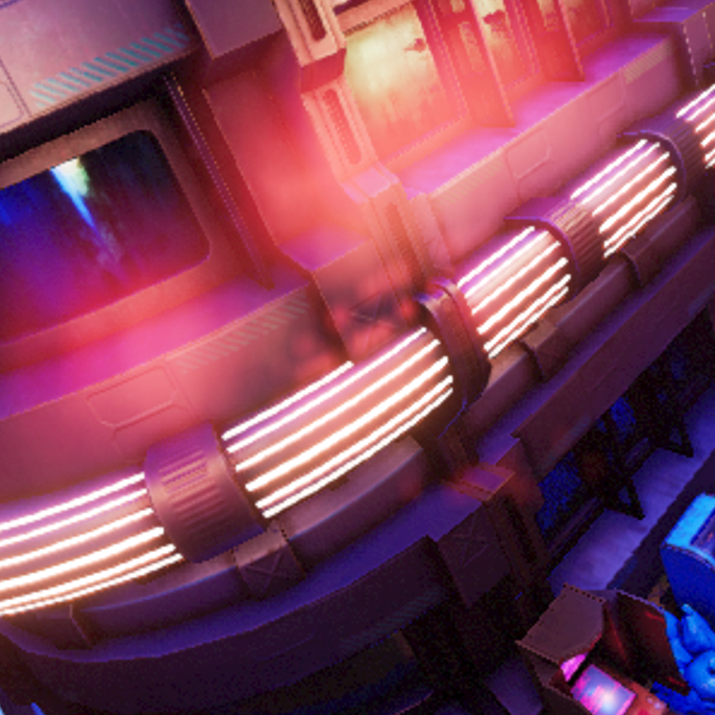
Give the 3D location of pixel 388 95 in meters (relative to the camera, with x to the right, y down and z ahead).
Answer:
(0.29, -2.36, 6.73)

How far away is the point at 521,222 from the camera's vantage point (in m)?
6.61

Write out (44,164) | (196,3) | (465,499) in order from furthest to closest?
(465,499), (44,164), (196,3)

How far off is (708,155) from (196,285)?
538 cm

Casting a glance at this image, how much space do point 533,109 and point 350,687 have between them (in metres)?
5.77

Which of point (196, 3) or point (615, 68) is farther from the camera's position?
point (615, 68)

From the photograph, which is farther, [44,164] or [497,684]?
[497,684]

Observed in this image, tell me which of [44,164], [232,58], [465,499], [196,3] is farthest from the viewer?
[465,499]

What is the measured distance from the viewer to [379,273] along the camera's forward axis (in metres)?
5.52

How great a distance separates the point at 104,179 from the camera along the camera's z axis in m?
5.50

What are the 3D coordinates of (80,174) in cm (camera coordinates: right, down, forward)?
(-196, -132, 546)

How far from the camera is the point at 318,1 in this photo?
194 inches

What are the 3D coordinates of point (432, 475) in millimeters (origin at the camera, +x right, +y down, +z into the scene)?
(676, 1028, 6939)

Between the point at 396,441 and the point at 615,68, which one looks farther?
the point at 615,68

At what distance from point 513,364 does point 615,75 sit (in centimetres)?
308

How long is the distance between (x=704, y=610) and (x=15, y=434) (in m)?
6.61

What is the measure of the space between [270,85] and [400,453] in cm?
326

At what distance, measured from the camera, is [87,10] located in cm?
449

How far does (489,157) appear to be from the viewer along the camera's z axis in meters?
6.57

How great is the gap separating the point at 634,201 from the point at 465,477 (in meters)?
2.96

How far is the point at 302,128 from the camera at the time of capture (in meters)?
5.35

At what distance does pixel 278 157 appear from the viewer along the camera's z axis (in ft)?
18.2

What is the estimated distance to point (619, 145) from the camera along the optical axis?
7.56 metres
